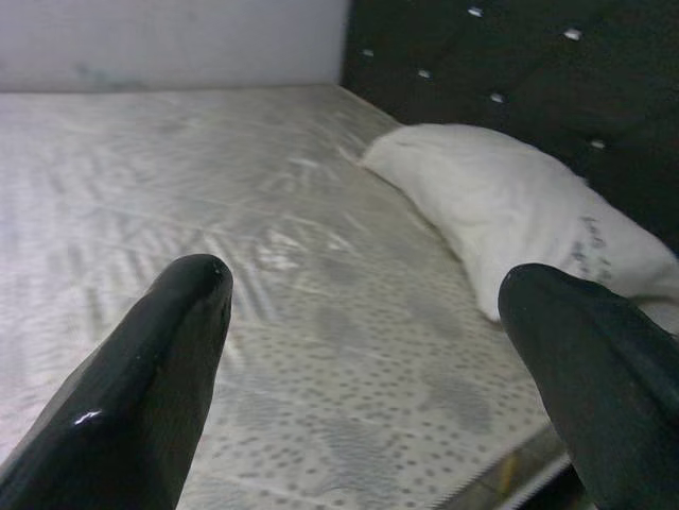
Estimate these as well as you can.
camera distance: the point at (566, 284) less than the point at (99, 128)? Write 1 for yes and 0 for no.
1
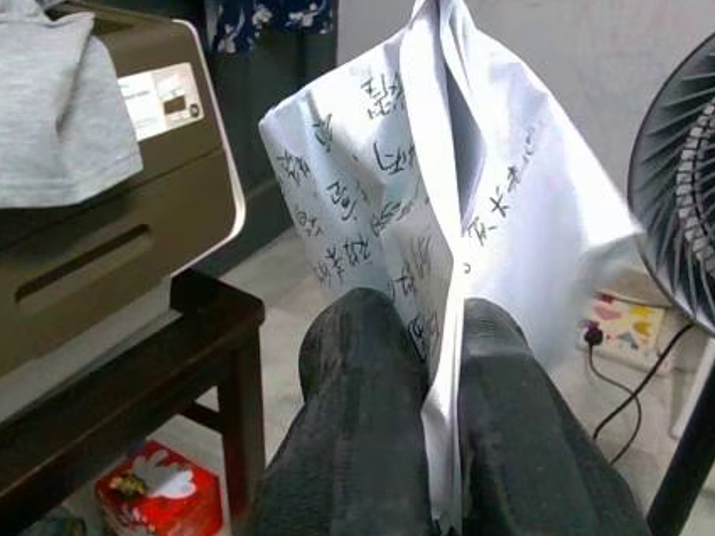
camera distance: the point at (496, 219) less than the point at (476, 425)? Write 1 for yes and 0 for no.
0
